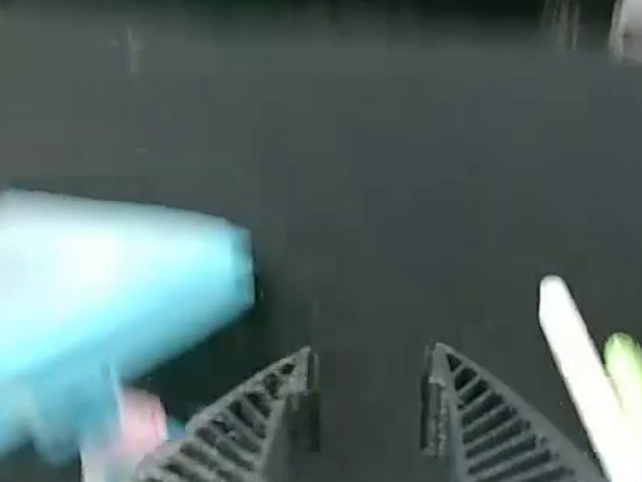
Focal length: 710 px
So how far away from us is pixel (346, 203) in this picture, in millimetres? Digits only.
352
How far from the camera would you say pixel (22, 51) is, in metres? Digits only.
0.478
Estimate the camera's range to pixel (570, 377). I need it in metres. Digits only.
0.273
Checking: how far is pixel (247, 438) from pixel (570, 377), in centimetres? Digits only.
20.2
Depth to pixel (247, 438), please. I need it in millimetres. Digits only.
104
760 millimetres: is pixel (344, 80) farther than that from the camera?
Nope
